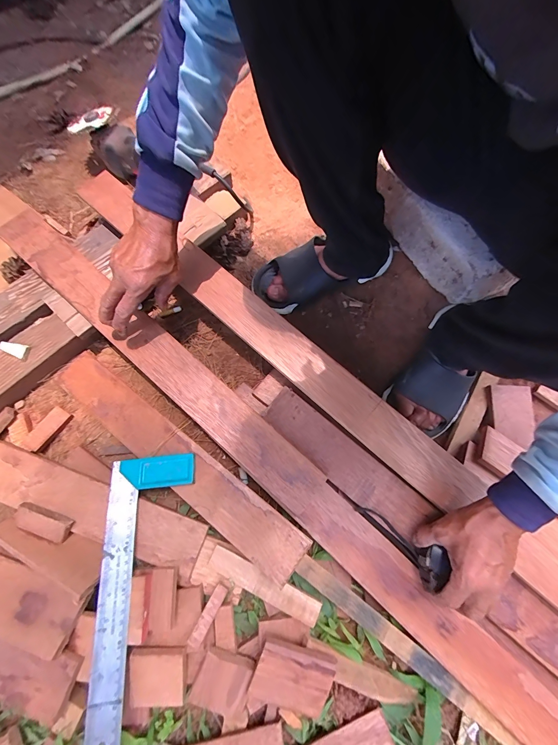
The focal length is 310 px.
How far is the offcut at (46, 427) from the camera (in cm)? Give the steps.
Edges: (65, 410), (26, 450)
Physical size: about 8.2 cm
Size in the image = sqrt((65 - 26)^2 + (450 - 410)^2) = 56 px
Depth = focal length * physical size / size in the image = 310 * 8.2 / 56 = 45.4 cm
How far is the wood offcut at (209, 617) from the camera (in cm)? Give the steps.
Edges: (223, 585), (190, 651)
Physical size: about 9.0 cm
Size in the image = sqrt((223 - 190)^2 + (651 - 585)^2) = 74 px
Depth = focal length * physical size / size in the image = 310 * 9.0 / 74 = 37.7 cm
